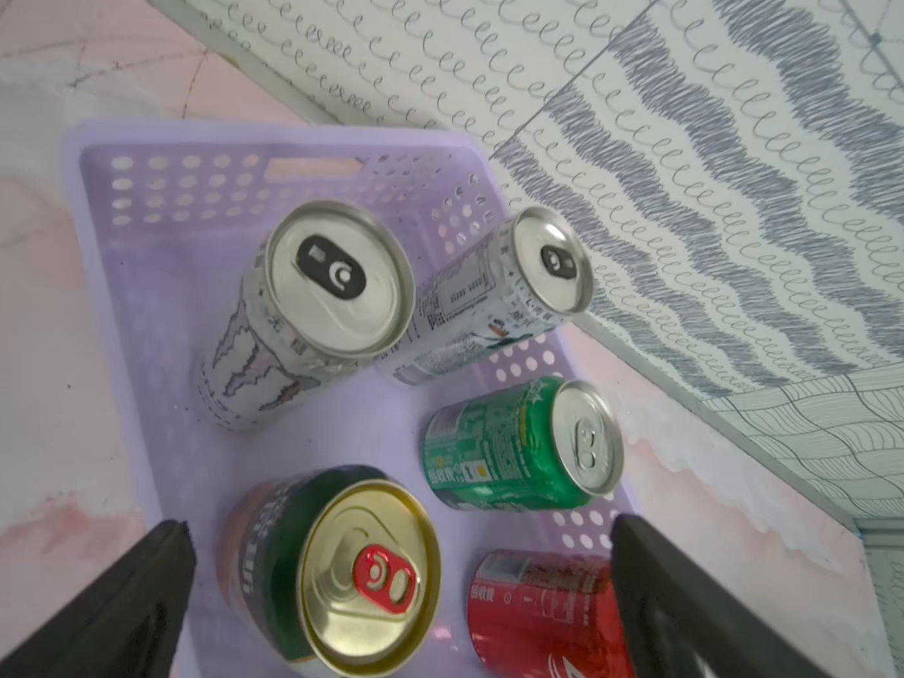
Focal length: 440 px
[request] Of the slim silver can at (519, 282) or the gold-topped can at (327, 551), which would a right-moving sweep hit last?
[reply] the slim silver can
[request] Dragging both straight at the camera, does the dark green-white can at (523, 447) reach it after the gold-topped can at (327, 551)?
[reply] yes
[request] Between the gold-topped can at (327, 551) and the slim silver can at (519, 282), which would min() with key set to pixel x return, the gold-topped can at (327, 551) or the slim silver can at (519, 282)?
[reply] the gold-topped can
[request] Suppose a toy car drives from the basket at (180, 189) straight to the photo's right side. Does it have to cross the middle of the photo?
[reply] yes
[request] If this photo were flipped top-to-bottom, on which side would the basket at (180, 189) appear, right or left?
[reply] left
